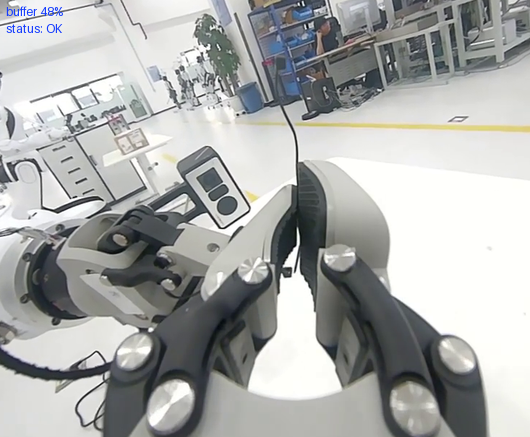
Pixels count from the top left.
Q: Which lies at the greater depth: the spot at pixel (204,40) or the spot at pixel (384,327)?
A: Of the pair the spot at pixel (204,40) and the spot at pixel (384,327), the one farther out is the spot at pixel (204,40).
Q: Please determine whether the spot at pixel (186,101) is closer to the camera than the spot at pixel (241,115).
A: no
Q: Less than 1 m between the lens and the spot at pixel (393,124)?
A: no
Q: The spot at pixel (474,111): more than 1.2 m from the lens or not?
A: yes
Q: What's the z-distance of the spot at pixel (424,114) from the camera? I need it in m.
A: In camera coordinates, the spot at pixel (424,114) has a depth of 2.7 m.
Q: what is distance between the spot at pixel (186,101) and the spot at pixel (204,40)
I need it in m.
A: The Euclidean distance from the spot at pixel (186,101) to the spot at pixel (204,40) measures 1.5 m.
